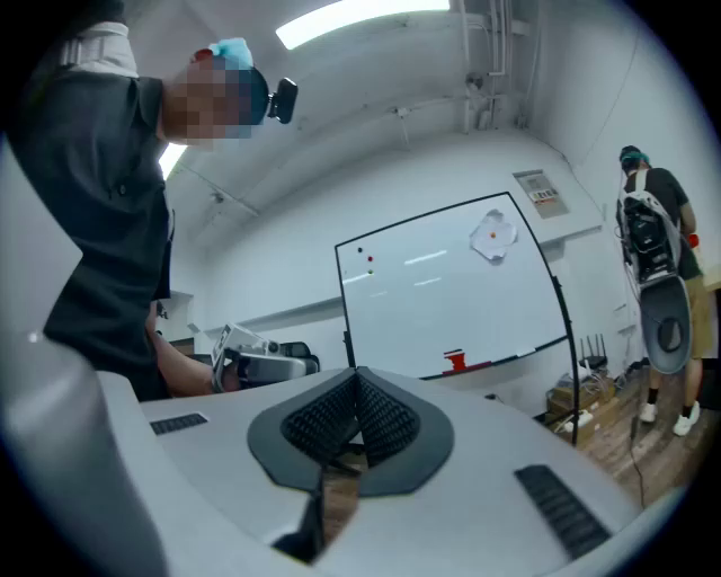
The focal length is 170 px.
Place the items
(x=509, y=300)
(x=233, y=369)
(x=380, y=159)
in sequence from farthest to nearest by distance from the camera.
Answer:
(x=380, y=159) → (x=509, y=300) → (x=233, y=369)

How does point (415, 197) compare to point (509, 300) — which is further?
point (415, 197)

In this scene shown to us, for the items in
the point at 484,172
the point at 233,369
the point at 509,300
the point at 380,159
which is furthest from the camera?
the point at 380,159

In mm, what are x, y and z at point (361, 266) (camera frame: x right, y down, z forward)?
(-11, -124, 1062)

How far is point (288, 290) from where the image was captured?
1773 millimetres

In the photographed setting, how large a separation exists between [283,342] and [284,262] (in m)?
0.926

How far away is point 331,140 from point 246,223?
185.1 centimetres

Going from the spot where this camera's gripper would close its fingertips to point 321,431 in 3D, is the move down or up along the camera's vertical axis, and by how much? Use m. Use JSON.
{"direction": "down", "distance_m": 0.027}

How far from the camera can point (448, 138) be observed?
1518 millimetres

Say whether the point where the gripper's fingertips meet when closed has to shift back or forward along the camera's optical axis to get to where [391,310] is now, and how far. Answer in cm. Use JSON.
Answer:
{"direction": "forward", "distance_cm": 83.6}

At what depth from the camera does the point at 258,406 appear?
0.060 meters

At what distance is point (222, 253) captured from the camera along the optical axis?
96.91 inches

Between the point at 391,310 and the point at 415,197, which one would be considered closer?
the point at 391,310

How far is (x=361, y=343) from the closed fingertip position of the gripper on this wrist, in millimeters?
898

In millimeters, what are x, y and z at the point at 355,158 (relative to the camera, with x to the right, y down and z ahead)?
(-91, -1572, 1808)

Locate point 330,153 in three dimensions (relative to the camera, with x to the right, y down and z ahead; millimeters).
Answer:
(-377, -1556, 1692)

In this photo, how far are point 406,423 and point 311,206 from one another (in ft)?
7.264

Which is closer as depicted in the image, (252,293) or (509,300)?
(509,300)

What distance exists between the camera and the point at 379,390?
0.085 m

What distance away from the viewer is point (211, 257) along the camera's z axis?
8.543 feet

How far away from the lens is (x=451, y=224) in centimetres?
92.1

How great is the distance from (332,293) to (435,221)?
1.061 m

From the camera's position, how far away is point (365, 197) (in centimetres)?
168.5

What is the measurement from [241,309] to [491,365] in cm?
262.8

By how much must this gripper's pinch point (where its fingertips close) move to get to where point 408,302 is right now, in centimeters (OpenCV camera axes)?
(25.8, 3.7, 81.4)

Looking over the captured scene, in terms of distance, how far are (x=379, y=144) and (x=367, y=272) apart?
1716 mm

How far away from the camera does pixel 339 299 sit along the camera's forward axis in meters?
1.556
